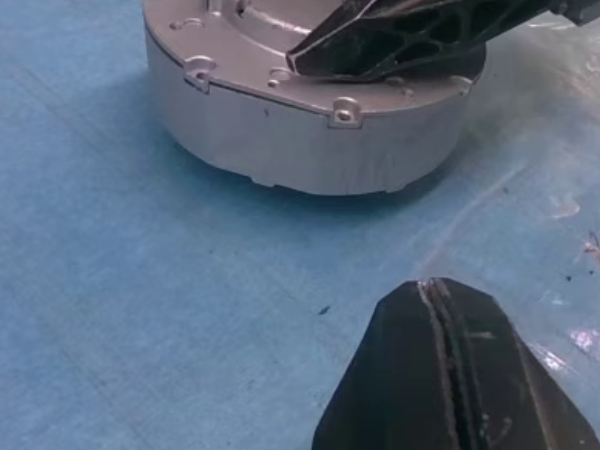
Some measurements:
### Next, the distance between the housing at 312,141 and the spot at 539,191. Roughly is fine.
9 centimetres.

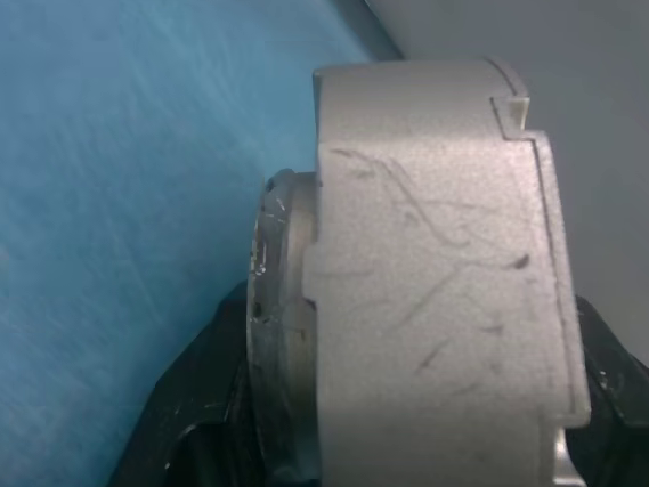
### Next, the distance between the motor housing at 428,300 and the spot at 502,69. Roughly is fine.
4 centimetres.

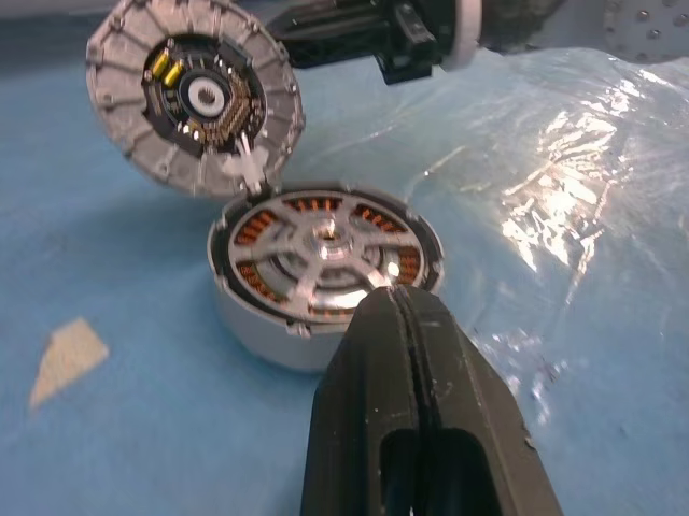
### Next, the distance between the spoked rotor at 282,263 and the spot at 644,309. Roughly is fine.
19 centimetres.

